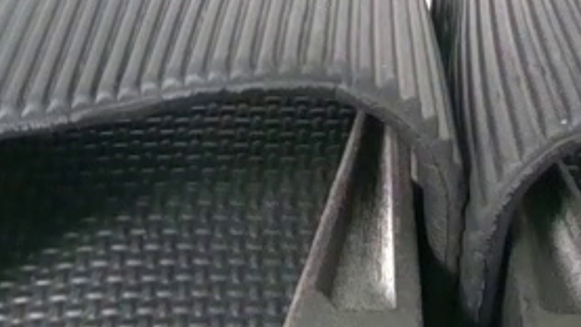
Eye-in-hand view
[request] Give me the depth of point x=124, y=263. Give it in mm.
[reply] 129 millimeters
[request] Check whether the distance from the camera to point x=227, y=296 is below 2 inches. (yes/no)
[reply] no
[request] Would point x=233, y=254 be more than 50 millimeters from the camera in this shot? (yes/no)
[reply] yes
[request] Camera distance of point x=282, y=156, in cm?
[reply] 12.7 centimeters
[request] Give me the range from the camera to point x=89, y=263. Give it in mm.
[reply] 129 millimeters
